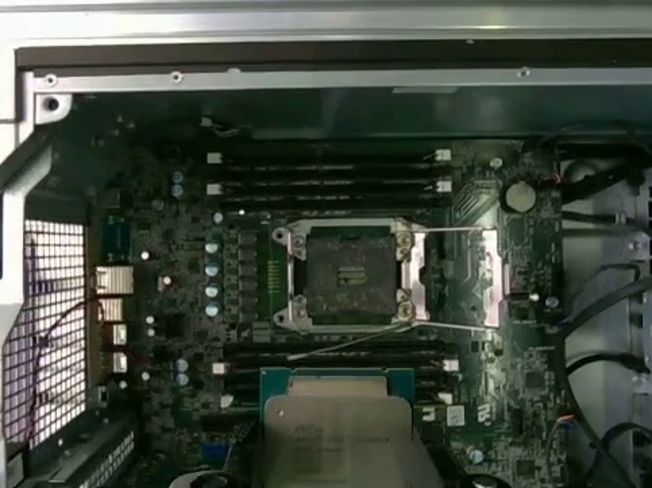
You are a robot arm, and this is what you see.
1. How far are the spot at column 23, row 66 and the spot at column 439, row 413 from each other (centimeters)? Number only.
31.0
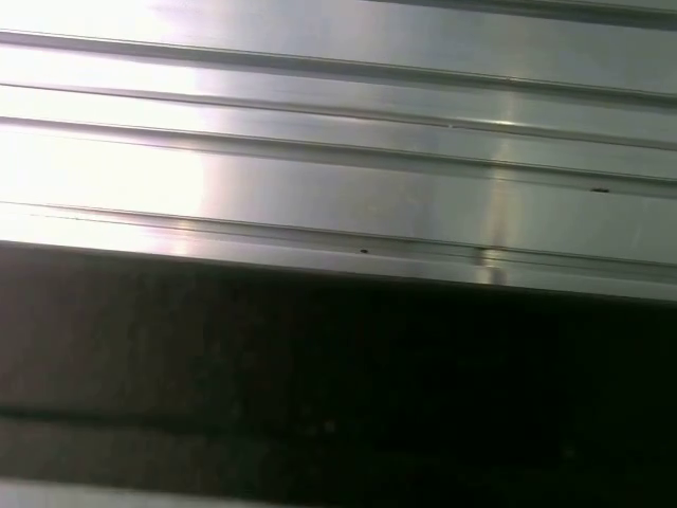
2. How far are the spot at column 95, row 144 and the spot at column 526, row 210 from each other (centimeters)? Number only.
21.2
